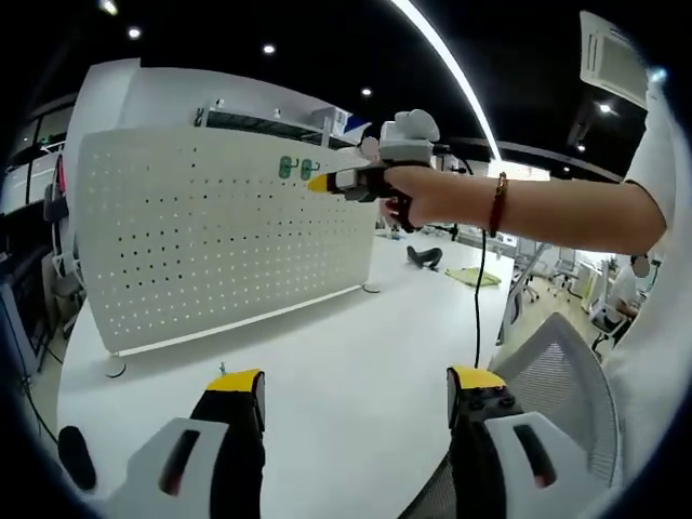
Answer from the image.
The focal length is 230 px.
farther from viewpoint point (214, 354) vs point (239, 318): Point (239, 318).
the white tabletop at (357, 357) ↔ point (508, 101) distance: 3935mm.
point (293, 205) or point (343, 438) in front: Point (343, 438).
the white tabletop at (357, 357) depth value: 386mm.
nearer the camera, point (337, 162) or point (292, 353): Point (292, 353).
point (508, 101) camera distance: 2137mm.
